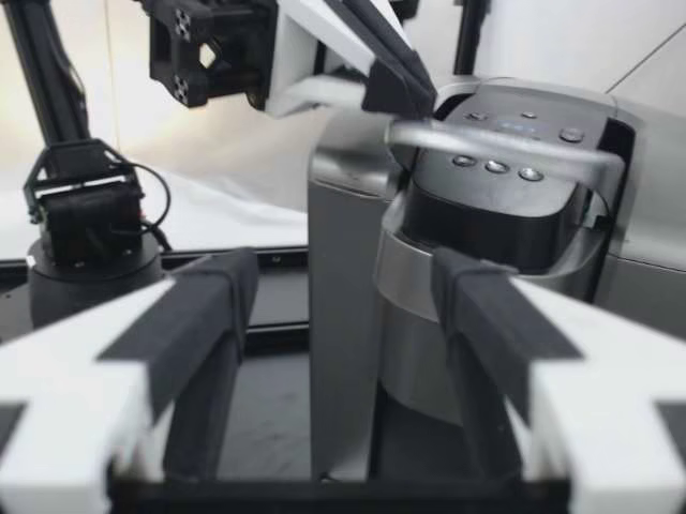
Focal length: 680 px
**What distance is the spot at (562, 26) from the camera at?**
76.5 cm.

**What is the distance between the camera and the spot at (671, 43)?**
74.5 cm.

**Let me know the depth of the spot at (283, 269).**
78.8 cm.

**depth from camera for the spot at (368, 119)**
41.0 cm.

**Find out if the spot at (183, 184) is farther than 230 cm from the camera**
No.

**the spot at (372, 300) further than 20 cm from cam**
Yes.

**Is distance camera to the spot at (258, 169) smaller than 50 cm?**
No.

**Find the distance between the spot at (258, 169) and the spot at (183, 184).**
10.7 cm.

